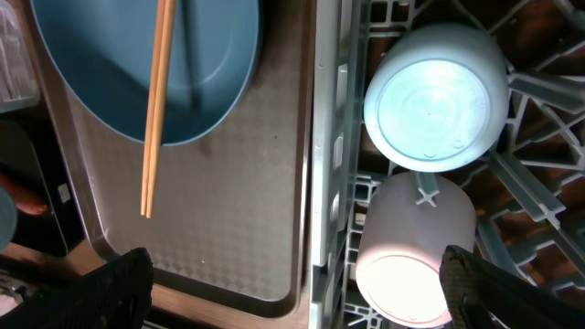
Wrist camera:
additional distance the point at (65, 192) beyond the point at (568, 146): 167mm.
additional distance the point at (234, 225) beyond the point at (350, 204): 76mm.
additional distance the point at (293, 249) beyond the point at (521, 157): 107mm.
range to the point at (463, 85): 116mm.
